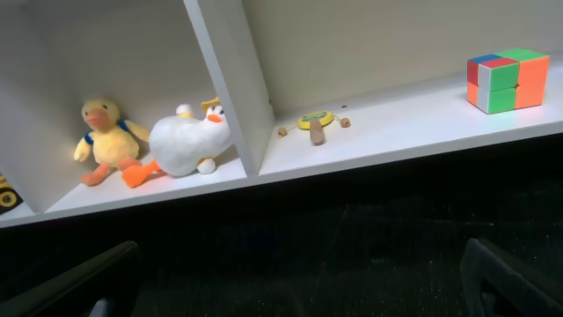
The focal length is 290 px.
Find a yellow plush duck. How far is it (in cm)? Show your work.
Position in the image: (112, 142)
Opposite edges: (105, 177), (117, 109)
Apparent size = sqrt((117 - 105)**2 + (177 - 109)**2) = 69 px
True size ~ 11.2 cm
Distance from the camera = focal length * true size / apparent size = 290 * 11.2 / 69 = 47.1 cm
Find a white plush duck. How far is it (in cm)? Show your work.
Position in the image: (188, 140)
Opposite edges: (168, 117), (180, 175)
Apparent size = sqrt((180 - 168)**2 + (175 - 117)**2) = 59 px
True size ~ 7.4 cm
Distance from the camera = focal length * true size / apparent size = 290 * 7.4 / 59 = 36.4 cm
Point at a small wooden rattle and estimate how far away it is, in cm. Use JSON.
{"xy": [311, 122], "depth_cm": 38.6}
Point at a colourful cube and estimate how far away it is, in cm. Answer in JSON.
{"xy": [507, 73], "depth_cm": 28.1}
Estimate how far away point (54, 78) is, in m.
0.445
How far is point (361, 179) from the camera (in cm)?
41.7
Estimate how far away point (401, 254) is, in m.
0.289
